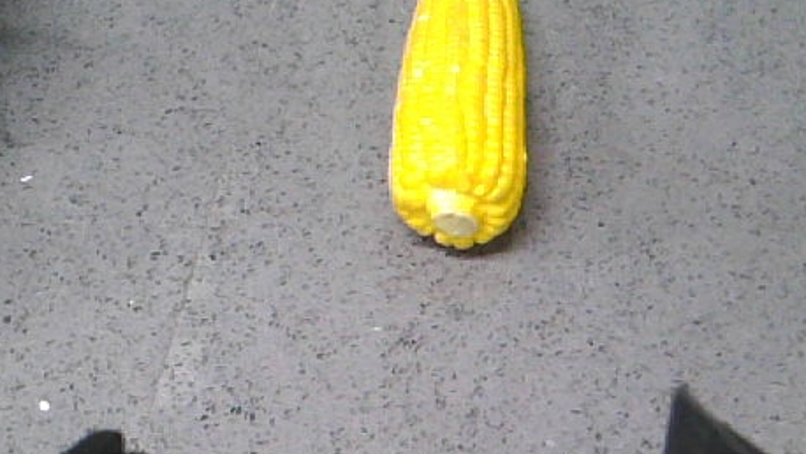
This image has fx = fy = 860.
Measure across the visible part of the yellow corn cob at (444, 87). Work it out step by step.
Physical span ≈ 4.9 cm
Edge pixels: (398, 87), (523, 87)
Span in the image = 523 - 398 = 125 px
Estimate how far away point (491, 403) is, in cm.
29.6
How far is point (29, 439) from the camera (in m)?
0.29
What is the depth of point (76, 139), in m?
0.37
